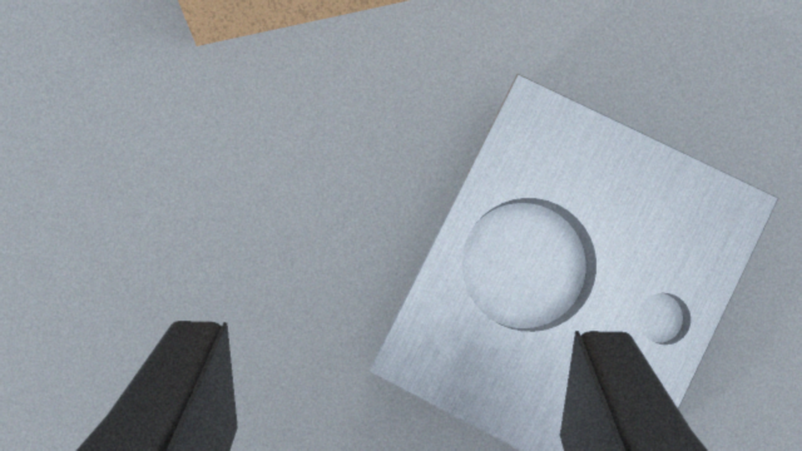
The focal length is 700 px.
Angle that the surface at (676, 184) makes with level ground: 0°
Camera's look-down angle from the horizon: 85°
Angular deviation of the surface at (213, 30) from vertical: 43°
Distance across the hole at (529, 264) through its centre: 1.5 inches
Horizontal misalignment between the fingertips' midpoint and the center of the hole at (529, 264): 1.6 inches
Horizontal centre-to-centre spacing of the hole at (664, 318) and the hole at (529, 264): 1.6 inches
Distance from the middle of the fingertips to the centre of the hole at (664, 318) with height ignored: 2.8 inches
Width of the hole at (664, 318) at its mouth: 0.6 inches
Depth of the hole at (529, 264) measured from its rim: 0.5 inches
